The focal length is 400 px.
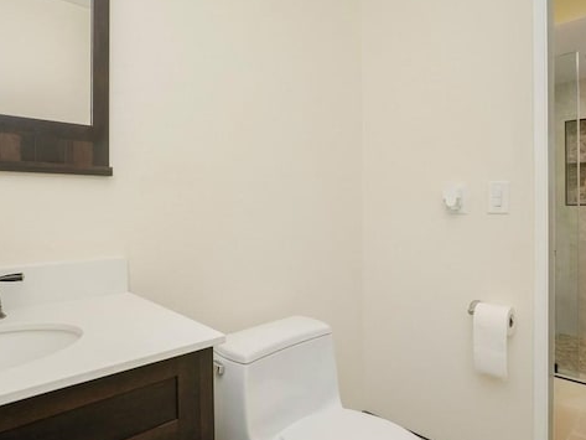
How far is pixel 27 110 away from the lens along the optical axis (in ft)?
3.56

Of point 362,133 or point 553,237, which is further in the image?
point 362,133

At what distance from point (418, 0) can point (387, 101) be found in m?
0.46

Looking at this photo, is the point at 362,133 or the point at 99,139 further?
the point at 362,133

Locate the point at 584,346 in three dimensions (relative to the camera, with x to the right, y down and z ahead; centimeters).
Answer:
(225, 98, 314)

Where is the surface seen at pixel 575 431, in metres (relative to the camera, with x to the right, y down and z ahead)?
(1.43, 1.07, 2.06)

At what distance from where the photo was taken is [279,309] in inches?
66.8

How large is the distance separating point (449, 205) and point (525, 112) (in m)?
0.46

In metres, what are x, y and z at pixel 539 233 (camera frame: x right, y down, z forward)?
(0.93, 0.05, 1.51)

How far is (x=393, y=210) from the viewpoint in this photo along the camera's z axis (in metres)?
1.94

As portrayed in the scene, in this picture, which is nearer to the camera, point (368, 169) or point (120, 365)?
point (120, 365)

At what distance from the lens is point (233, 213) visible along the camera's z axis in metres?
1.52

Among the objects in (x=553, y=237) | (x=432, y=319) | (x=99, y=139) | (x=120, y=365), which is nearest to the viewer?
(x=120, y=365)

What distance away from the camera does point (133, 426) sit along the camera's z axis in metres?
0.74

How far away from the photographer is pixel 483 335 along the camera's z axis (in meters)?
1.57

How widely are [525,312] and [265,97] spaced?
52.3 inches

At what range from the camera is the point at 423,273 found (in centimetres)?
185

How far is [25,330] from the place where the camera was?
93cm

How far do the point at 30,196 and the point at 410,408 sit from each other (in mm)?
1803

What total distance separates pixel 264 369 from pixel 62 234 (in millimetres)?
719

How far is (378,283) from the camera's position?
2.01m

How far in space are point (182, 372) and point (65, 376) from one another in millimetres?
218

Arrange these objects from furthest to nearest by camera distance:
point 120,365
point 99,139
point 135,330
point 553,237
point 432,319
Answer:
point 432,319 > point 553,237 > point 99,139 > point 135,330 > point 120,365
